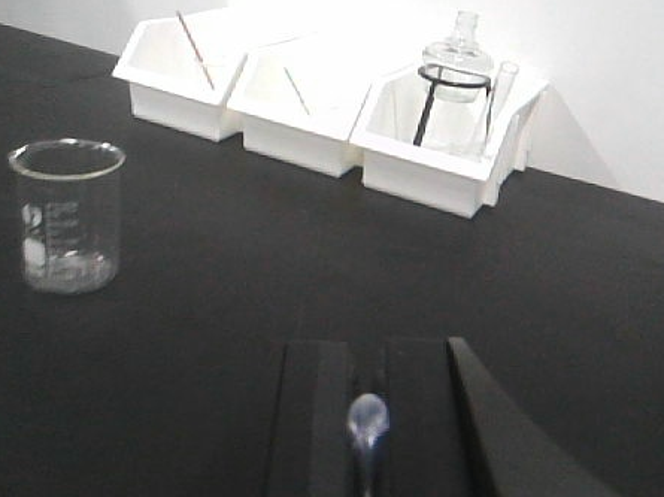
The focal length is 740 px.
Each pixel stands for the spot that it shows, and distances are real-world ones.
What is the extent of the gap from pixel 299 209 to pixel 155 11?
0.523m

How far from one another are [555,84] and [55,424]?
0.687 metres

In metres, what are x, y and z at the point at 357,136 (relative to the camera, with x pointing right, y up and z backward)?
(0.027, 0.120, -0.783)

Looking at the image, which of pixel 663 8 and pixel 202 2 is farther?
pixel 202 2

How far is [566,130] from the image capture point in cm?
90.4

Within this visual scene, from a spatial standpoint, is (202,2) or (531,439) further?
(202,2)

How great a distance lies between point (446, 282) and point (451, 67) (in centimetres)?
25.6

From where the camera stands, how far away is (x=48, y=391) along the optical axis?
0.486 m

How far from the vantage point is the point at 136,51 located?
2.930 ft

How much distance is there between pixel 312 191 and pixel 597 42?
38.5cm

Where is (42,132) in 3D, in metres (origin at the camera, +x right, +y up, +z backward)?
(-0.330, 0.134, -0.852)

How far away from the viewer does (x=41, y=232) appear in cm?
54.1

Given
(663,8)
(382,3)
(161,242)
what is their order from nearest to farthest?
1. (161,242)
2. (663,8)
3. (382,3)

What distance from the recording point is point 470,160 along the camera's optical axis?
740mm

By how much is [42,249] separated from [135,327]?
0.286 ft

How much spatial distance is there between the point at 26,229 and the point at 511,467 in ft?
1.715

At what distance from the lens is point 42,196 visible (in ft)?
1.727

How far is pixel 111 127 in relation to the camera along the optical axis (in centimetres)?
89.3

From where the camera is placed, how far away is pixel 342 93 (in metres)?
1.001

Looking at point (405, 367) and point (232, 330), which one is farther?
point (232, 330)

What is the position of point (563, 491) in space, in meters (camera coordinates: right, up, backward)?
(0.025, -0.026, -0.081)

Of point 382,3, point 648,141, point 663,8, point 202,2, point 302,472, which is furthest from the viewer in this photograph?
point 202,2

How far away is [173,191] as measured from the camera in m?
0.761
